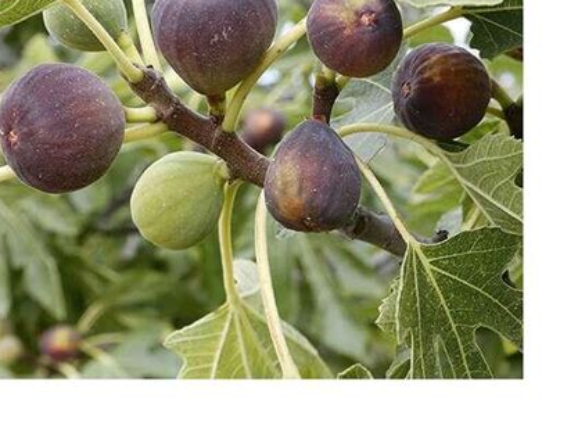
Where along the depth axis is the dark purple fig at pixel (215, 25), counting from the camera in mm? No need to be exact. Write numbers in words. six hundred twenty-one millimetres
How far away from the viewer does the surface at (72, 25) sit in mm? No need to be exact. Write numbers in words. six hundred sixty-nine millimetres
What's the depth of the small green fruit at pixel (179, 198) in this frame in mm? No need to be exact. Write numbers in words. six hundred sixty-five millimetres
